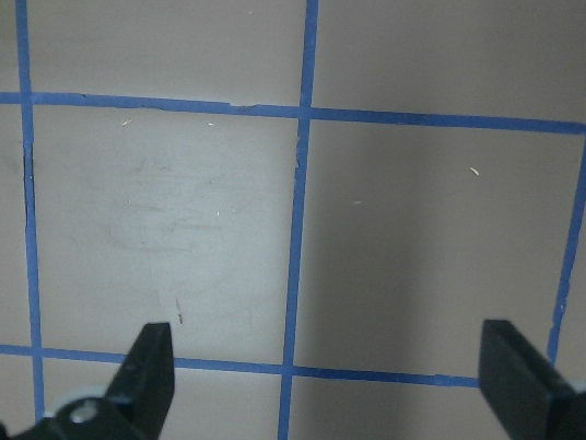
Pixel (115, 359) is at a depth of 19 in.
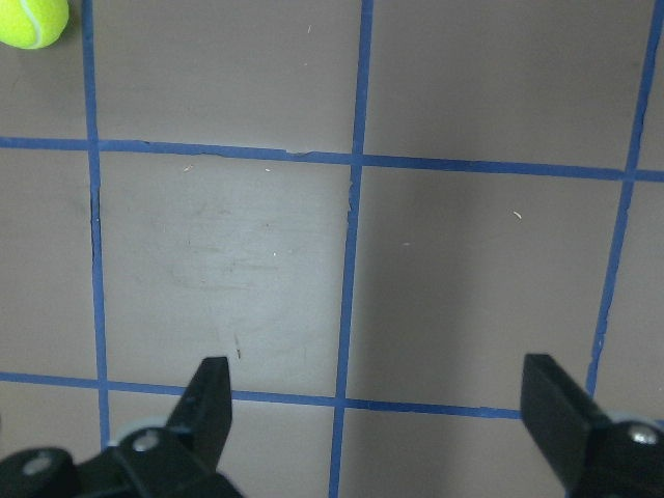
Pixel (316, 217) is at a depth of 18 in.
